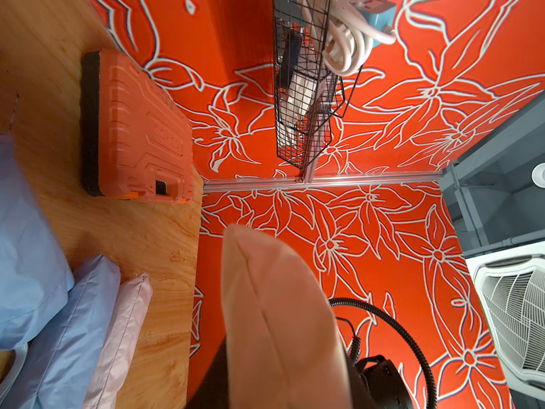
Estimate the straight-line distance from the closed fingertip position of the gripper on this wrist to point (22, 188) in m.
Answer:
0.244

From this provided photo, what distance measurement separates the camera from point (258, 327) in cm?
7.1

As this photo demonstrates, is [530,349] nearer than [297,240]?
No

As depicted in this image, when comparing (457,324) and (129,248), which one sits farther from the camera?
(457,324)

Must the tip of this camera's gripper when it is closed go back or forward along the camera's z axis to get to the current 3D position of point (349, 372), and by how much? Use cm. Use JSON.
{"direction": "back", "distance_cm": 3.0}

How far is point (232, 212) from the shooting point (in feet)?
2.920

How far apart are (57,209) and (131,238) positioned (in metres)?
0.144

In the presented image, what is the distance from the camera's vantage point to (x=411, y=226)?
83.9 centimetres

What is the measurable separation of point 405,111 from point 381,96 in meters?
0.103

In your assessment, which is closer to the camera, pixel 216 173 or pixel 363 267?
pixel 363 267

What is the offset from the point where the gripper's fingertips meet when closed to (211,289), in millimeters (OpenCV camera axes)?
(-209, 220, 699)

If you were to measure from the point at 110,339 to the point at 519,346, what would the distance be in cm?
248.6

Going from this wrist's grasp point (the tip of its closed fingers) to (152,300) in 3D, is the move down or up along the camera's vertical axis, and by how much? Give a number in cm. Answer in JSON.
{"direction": "down", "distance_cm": 13.2}

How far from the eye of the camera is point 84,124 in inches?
12.53

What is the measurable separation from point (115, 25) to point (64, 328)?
1.421ft

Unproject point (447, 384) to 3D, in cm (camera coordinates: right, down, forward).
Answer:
(51.5, 49.4, 66.3)

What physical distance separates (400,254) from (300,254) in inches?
13.88

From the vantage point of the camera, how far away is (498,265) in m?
1.753

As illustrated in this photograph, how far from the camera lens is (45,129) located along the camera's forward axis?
0.881ft

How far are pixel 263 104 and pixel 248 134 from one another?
120 millimetres

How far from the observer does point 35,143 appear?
25.8cm

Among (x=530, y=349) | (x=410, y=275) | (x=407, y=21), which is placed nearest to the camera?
(x=407, y=21)

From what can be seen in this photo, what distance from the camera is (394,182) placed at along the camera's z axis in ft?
2.967

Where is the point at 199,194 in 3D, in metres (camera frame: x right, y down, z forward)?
(-0.245, -0.033, 0.785)

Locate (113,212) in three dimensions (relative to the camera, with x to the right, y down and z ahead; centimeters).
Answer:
(-24.9, 1.1, 37.4)

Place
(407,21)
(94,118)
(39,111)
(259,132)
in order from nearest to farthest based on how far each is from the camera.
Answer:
1. (39,111)
2. (94,118)
3. (407,21)
4. (259,132)

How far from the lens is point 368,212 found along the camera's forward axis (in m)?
0.866
